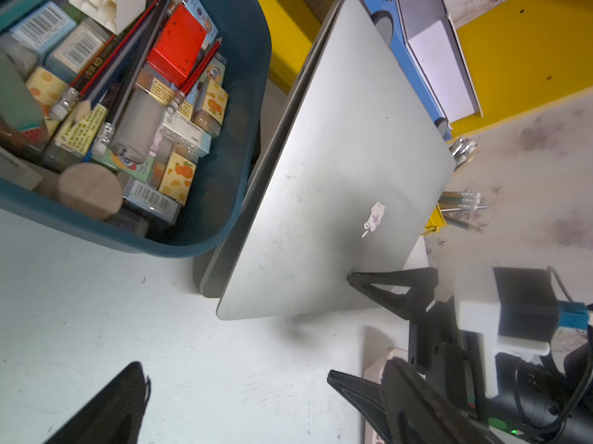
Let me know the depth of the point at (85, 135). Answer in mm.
146 mm.
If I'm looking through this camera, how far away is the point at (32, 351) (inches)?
5.0 in.
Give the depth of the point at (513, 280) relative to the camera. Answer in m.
0.177 m.
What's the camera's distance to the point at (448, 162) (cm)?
36.1 cm.
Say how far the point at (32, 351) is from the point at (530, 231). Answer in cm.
94.3 cm.
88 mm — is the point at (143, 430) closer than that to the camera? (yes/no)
No.
